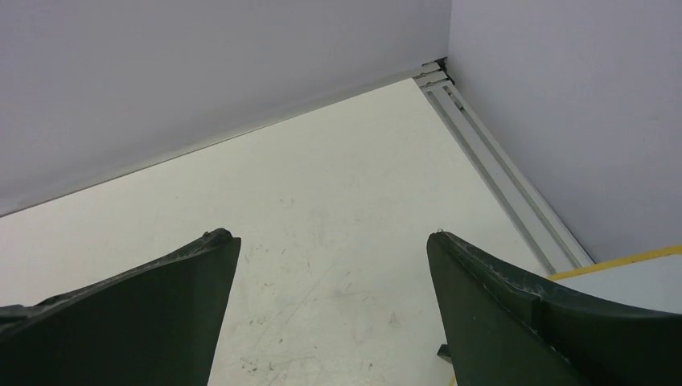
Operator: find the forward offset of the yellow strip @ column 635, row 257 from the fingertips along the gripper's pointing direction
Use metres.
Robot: 0.027 metres
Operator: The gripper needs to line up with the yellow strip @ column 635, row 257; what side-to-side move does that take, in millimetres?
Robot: right by 193 millimetres
